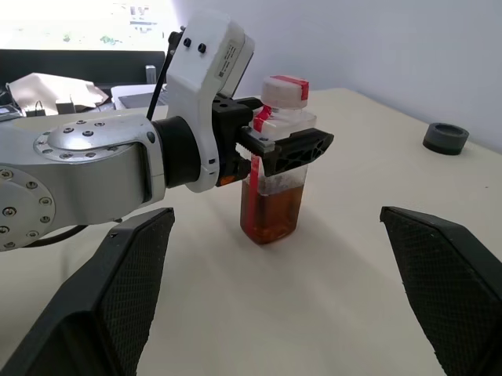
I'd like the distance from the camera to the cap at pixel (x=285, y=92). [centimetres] 24.1 centimetres.
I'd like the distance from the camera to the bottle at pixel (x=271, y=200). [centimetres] 28.8 centimetres.
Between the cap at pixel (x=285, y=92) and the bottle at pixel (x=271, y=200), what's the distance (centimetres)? 9.8 centimetres.
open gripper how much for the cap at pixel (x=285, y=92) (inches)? 1.4 inches.
